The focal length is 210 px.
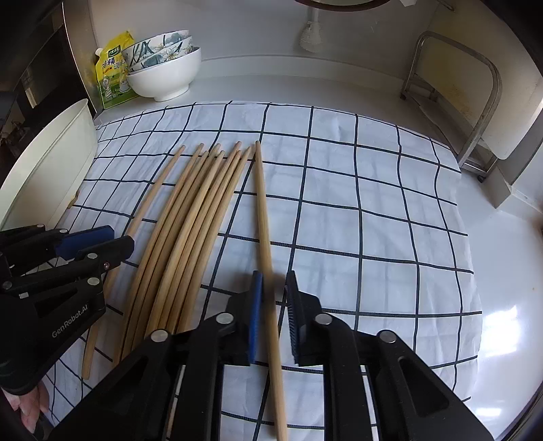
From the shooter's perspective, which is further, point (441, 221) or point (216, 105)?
point (216, 105)

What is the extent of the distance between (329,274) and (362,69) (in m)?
0.378

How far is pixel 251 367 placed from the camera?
101 mm

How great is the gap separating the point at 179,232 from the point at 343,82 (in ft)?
1.243

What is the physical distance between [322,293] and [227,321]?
69 millimetres

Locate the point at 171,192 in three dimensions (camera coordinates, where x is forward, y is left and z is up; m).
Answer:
(0.159, 0.085, 0.033)

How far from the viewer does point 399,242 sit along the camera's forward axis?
0.451 feet

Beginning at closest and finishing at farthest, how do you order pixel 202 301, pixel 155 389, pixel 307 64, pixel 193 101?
pixel 155 389
pixel 202 301
pixel 193 101
pixel 307 64

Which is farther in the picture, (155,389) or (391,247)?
(391,247)

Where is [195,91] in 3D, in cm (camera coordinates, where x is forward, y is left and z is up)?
(28.2, 13.3, 24.3)

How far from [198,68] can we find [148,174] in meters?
0.228

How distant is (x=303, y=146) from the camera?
0.187m

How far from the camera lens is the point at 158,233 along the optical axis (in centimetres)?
14.1

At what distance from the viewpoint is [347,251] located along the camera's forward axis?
13.6cm

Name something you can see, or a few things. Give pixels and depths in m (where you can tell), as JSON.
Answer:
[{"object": "white tub", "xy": [61, 163]}, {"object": "outer chopstick", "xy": [263, 210], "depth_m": 0.150}, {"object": "lone chopstick", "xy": [146, 202], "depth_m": 0.158}]

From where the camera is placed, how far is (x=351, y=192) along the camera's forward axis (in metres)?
0.162

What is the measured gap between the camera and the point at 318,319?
2.99 inches

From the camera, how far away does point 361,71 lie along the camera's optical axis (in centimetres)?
27.3
